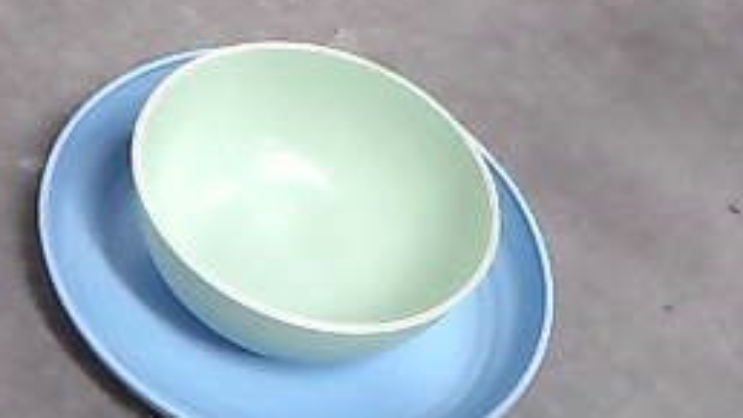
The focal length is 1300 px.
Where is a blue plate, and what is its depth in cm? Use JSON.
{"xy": [413, 402], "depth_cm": 47.2}
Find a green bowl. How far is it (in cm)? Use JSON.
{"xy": [318, 200], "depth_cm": 51.8}
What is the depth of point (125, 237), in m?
0.486
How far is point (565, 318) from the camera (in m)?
0.532
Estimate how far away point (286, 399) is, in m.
0.459
